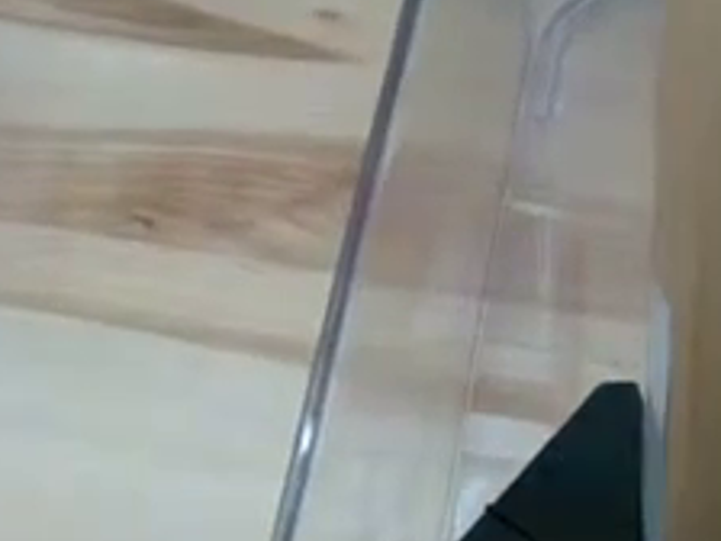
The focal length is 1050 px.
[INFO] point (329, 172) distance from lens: 22 centimetres
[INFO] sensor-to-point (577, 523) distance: 7 centimetres
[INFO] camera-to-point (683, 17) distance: 6 centimetres
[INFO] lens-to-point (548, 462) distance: 8 centimetres
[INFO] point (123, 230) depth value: 23 centimetres
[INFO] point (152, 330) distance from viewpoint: 22 centimetres
